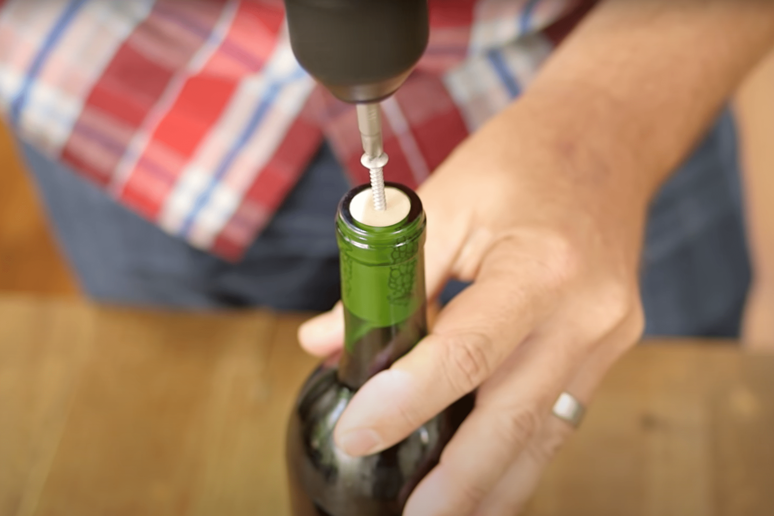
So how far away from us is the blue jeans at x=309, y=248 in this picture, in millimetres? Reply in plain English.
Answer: The z-distance from the camera to the blue jeans at x=309, y=248 is 735 millimeters.
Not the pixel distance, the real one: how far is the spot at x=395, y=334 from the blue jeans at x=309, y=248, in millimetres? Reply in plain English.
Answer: A straight line from the spot at x=395, y=334 to the blue jeans at x=309, y=248 would be 248 millimeters long.
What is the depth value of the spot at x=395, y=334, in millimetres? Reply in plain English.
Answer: The distance between the lens and the spot at x=395, y=334 is 495 millimeters.
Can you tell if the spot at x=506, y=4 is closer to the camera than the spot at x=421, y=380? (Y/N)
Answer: N
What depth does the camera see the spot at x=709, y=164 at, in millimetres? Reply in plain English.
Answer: Measured from the camera, the spot at x=709, y=164 is 747 millimeters away.
